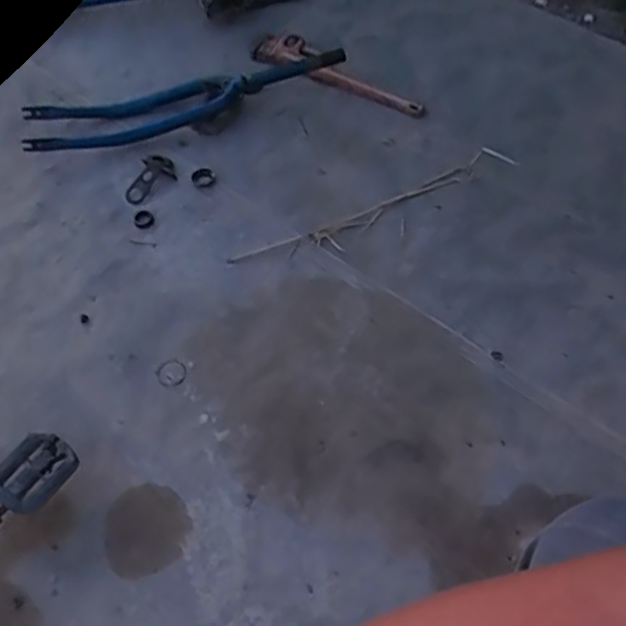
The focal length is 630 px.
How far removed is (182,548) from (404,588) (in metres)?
0.267

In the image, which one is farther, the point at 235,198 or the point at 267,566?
the point at 235,198

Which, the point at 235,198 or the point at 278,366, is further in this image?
the point at 235,198

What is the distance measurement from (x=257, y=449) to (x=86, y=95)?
2.635 feet

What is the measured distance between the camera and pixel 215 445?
0.837 metres

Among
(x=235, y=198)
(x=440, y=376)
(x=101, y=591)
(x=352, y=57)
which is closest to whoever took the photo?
(x=101, y=591)

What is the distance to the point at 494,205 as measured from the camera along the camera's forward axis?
3.449 feet

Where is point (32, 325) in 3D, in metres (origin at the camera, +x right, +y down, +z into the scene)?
(-0.421, 0.019, 0.952)

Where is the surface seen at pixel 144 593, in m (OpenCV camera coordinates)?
(-0.196, 0.326, 0.735)

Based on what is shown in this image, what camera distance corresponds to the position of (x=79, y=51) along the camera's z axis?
127.6 centimetres

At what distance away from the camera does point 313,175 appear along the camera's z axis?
3.728 feet

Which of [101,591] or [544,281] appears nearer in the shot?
[101,591]

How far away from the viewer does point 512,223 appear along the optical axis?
1.045 m

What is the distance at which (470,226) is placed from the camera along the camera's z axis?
3.332 ft

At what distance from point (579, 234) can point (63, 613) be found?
910 mm

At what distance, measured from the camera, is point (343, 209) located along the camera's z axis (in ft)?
3.530

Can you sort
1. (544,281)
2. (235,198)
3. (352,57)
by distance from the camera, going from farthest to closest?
(352,57), (235,198), (544,281)

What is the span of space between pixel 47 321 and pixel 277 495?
447 millimetres

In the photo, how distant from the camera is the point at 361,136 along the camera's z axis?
1184 millimetres

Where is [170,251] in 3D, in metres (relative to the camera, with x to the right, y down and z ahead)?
(-0.229, -0.100, 1.018)

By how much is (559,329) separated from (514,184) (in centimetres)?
28.8

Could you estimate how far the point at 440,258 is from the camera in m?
0.996

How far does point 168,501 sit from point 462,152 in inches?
32.14
